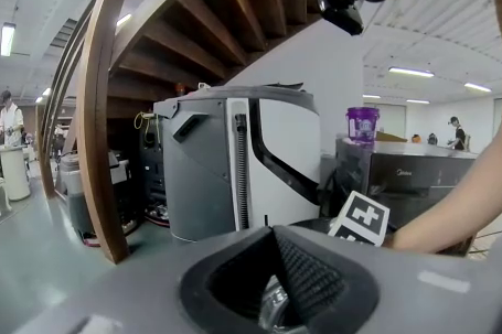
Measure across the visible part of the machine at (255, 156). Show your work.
Physical size ≈ 62.1 cm
Edges: (164, 169), (320, 148)
Size in the image = √((320 − 164)² + (169 − 148)²) = 157 px
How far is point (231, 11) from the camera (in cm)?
100.8
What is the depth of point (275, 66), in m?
1.743
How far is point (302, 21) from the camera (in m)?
1.527
